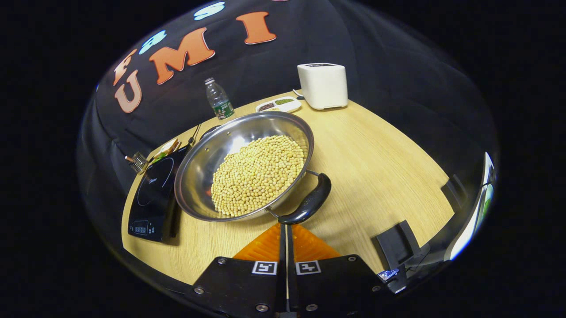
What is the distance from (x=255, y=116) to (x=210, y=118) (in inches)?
21.00

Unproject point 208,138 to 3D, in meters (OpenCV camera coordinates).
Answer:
(-0.166, -0.060, 0.278)

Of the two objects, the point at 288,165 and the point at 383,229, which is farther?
the point at 288,165

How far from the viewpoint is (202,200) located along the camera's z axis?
0.207 metres

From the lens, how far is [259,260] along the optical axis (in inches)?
2.93

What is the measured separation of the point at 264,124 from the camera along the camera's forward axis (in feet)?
0.943

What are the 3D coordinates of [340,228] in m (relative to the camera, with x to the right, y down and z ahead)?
(0.073, 0.096, 0.154)

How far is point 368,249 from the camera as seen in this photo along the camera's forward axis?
0.118 metres

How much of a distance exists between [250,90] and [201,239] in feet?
2.410

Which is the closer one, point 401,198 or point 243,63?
point 401,198

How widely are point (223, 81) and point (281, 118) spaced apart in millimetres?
559

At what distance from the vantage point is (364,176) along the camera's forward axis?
20.3 cm

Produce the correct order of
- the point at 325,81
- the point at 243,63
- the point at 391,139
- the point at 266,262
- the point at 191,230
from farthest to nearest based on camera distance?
the point at 243,63
the point at 325,81
the point at 391,139
the point at 191,230
the point at 266,262

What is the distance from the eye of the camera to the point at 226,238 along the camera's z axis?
6.86 inches

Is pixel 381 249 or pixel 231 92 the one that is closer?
pixel 381 249

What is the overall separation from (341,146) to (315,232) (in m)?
0.193

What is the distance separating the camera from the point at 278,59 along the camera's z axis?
1.766 ft

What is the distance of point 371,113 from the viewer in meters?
0.336

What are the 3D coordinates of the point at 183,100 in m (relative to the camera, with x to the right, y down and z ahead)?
(-0.521, -0.366, 0.524)

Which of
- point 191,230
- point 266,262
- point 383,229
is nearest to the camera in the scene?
point 266,262

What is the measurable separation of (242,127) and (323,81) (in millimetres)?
264

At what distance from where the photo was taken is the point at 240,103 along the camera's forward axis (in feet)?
2.198

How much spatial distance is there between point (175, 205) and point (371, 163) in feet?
1.314
